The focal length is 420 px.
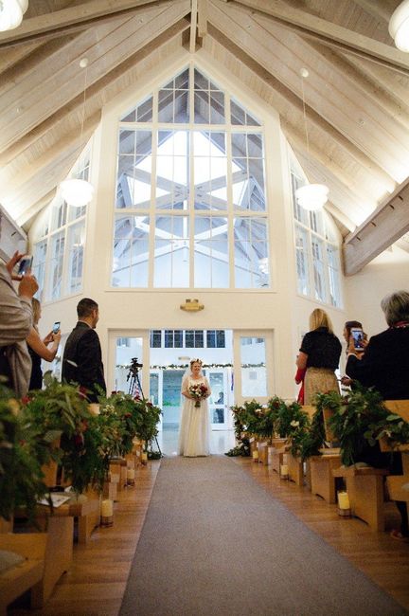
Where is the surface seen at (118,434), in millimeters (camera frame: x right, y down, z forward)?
(-598, 883, 2957)

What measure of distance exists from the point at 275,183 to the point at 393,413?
24.4ft

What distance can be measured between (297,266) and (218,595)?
301 inches

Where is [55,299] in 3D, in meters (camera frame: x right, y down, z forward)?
(-3.02, -0.16, 8.58)

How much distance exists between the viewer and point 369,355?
240cm

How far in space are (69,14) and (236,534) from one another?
5792 millimetres

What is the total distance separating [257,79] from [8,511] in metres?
9.45

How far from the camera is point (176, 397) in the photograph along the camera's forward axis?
1521 cm

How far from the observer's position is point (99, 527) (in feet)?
8.43

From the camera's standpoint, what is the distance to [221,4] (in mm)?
7141

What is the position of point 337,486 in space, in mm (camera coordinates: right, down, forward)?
(1017, 1364, 3236)

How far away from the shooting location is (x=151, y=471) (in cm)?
495

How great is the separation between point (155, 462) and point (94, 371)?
3.66 metres

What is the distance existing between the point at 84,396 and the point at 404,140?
21.5ft

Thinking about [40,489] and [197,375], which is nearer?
[40,489]

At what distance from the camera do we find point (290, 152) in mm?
9422

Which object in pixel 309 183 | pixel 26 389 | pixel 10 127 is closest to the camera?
pixel 26 389

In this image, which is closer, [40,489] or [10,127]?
[40,489]

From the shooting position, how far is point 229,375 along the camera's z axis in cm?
1389

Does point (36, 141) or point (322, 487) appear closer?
point (322, 487)

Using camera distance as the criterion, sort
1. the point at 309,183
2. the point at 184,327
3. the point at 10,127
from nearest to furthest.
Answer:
the point at 10,127
the point at 184,327
the point at 309,183

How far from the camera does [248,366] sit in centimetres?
816

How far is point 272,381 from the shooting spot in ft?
26.2
